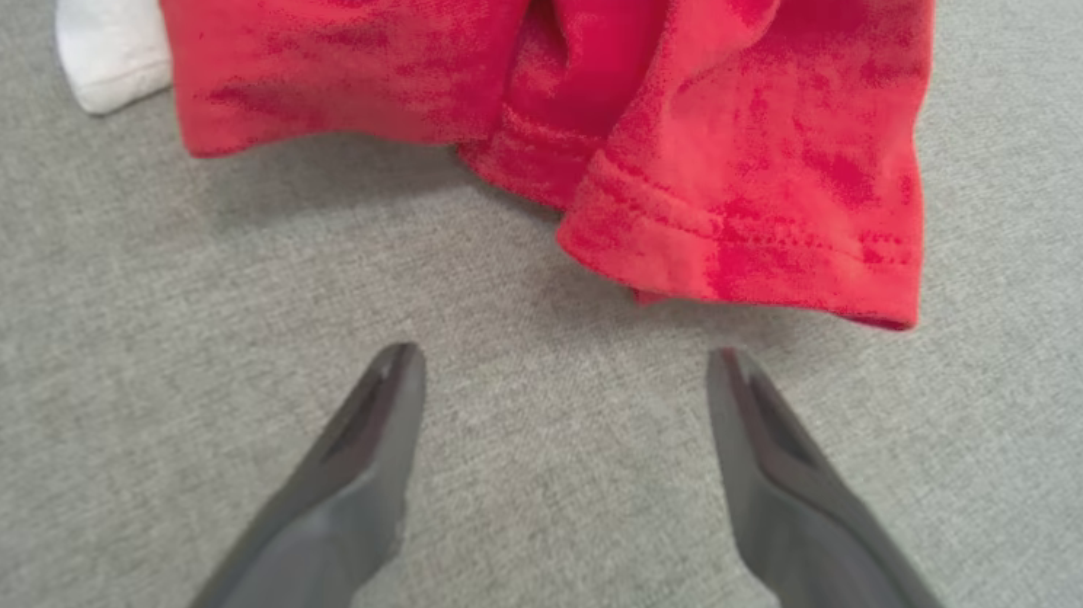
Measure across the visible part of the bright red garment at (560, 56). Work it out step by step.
Real size ≈ 13.0 cm
Opposite edges: (173, 56), (929, 56)
Size in the image = 929 - 173 = 756 px
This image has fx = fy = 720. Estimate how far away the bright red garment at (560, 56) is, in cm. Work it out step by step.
Depth = focal length × real size / size in the image = 720 × 13.0 / 756 = 12.4 cm
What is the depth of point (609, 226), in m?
0.12
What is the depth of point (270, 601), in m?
0.07
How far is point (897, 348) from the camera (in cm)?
16.4
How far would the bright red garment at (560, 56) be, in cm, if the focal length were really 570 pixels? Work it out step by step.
Depth = focal length × real size / size in the image = 570 × 13.0 / 756 = 9.8 cm
